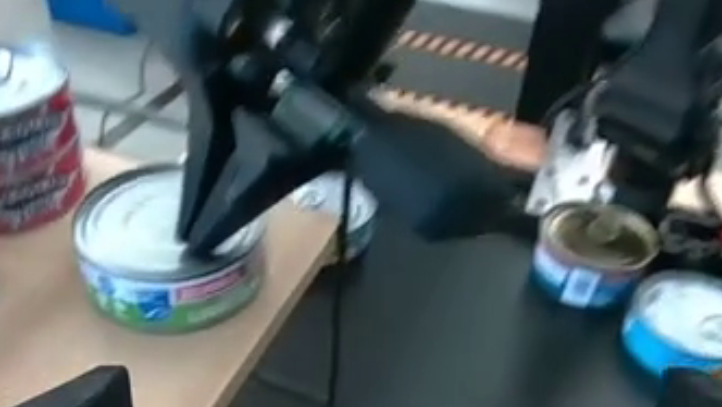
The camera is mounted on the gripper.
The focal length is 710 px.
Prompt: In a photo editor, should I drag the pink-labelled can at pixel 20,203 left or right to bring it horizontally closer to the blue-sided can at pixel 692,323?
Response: Right.

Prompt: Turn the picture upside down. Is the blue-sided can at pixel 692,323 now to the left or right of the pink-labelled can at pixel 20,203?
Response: Left.

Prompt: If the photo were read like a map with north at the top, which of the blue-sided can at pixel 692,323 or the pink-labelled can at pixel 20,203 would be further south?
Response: The blue-sided can.

